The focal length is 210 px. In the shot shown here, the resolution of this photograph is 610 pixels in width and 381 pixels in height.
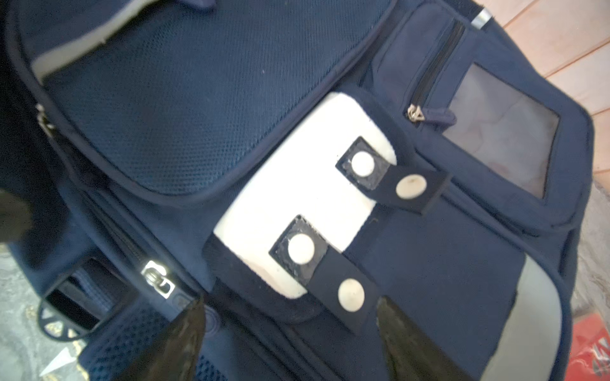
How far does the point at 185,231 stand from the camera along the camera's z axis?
112 millimetres

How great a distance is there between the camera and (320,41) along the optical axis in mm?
136

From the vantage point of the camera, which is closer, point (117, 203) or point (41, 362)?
point (117, 203)

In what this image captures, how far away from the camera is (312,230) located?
11.4 cm

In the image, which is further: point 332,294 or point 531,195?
point 531,195

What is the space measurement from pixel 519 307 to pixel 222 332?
16.4 centimetres

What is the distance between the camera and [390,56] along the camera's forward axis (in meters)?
0.15

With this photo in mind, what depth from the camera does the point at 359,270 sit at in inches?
4.52

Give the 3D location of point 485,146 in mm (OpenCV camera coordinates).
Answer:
(147, -28, 160)

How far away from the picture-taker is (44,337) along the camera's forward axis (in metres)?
0.14

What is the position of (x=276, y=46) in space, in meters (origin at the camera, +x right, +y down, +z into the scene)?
(-0.008, -0.080, 0.130)

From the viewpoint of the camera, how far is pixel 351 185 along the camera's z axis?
12.4 centimetres

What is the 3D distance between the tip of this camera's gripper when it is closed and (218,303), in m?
0.04

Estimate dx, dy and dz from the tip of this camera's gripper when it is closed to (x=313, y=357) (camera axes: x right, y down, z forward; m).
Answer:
(0.013, 0.029, 0.012)

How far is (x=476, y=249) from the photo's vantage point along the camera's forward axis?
12.7 centimetres

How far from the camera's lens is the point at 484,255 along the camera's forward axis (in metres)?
0.13

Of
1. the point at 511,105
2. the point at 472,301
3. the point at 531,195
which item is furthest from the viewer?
the point at 511,105

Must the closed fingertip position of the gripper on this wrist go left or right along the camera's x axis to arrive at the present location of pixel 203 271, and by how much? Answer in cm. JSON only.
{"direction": "left", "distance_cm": 4.3}

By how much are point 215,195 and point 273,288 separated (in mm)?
53

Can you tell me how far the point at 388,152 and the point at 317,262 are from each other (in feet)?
0.25

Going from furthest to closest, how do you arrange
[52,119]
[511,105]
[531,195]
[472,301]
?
[511,105]
[531,195]
[472,301]
[52,119]

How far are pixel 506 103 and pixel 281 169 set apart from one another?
0.19 m

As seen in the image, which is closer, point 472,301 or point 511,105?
point 472,301

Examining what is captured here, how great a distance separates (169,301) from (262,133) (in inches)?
3.63

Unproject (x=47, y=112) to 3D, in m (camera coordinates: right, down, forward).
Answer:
(-0.109, -0.031, 0.095)

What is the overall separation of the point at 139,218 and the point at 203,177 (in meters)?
0.04

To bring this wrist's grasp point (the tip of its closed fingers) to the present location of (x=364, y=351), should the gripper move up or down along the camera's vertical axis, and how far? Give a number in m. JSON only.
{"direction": "down", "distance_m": 0.030}
